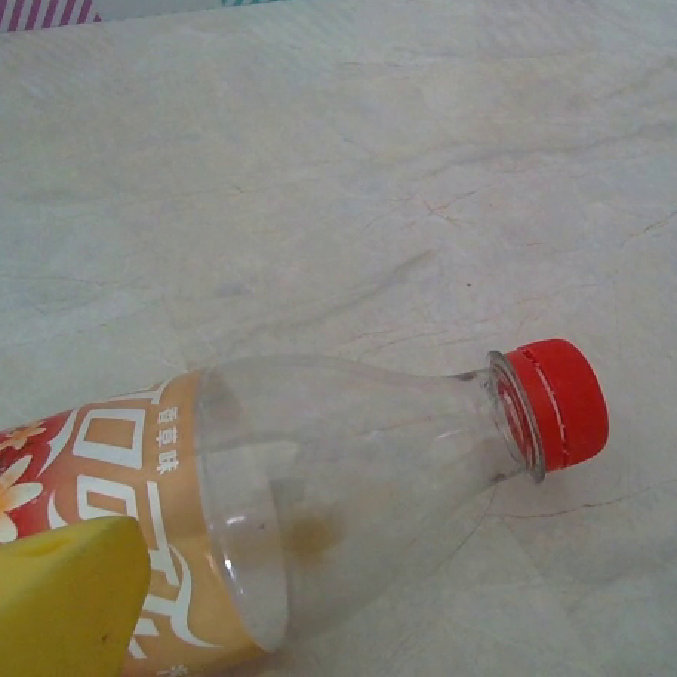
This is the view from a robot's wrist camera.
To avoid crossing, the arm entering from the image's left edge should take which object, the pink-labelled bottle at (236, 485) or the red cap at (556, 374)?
the pink-labelled bottle
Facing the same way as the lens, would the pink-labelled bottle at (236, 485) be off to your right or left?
left
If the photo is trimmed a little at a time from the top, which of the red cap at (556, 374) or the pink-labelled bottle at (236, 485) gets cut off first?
the red cap
